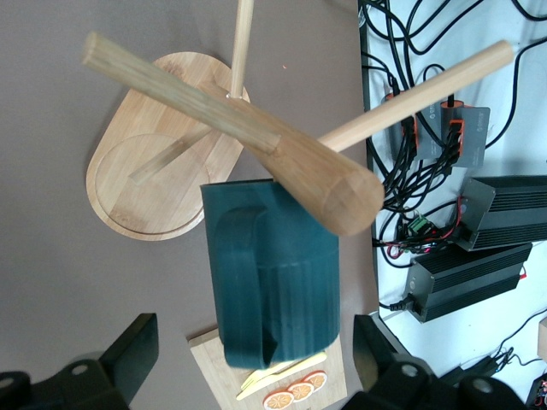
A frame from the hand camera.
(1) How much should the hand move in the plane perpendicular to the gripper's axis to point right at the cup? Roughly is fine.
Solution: Right 0.01 m; up 0.04 m.
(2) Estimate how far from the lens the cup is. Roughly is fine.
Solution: 0.16 m.
